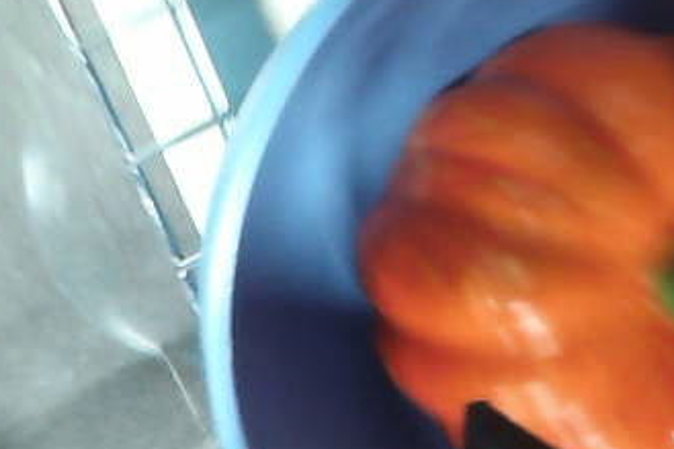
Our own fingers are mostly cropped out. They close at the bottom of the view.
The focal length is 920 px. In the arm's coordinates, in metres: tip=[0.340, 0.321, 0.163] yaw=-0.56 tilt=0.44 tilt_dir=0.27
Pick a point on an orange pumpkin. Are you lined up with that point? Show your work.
Orange pumpkin: at (593, 259)
Going straight down, the gripper lands at: (70, 296)
Error right in the image ≈ 0.080 m
Error up in the image ≈ 0.019 m
Image right, in the arm's axes = (cos(yaw), sin(yaw)) = (cos(-0.56), sin(-0.56)) = (0.847, -0.531)
Image up, in the arm's axes = (-sin(yaw), cos(yaw)) = (0.531, 0.847)
Move = error right × image right + error up × image up = 0.080 × (0.847, -0.531) + 0.019 × (0.531, 0.847) = (0.078, -0.026) m
New position = tip + move = (0.340, 0.321) + (0.078, -0.026) = (0.418, 0.295) m
Distance to move = √(0.078² + (-0.026)²) = 0.082 m
Lined up (within 0.02 m)? 0.082 ≥ 0.02, so no
